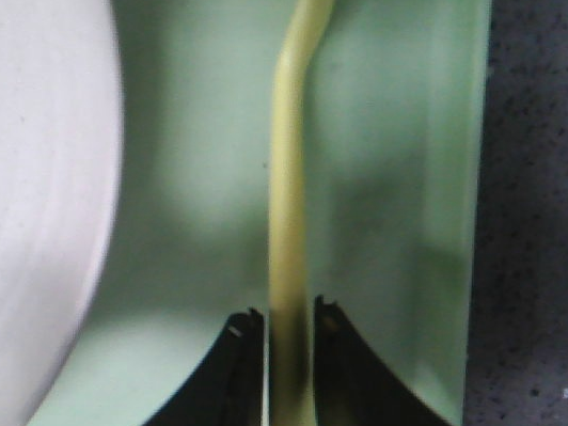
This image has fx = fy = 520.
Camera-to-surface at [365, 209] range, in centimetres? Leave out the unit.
13.4
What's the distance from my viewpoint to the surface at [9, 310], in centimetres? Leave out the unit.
13.0
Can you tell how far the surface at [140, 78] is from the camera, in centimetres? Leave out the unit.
12.7
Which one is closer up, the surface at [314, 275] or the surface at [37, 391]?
surface at [37, 391]
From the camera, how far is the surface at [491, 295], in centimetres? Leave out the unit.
14.3
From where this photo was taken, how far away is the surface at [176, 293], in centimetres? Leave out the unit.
13.7
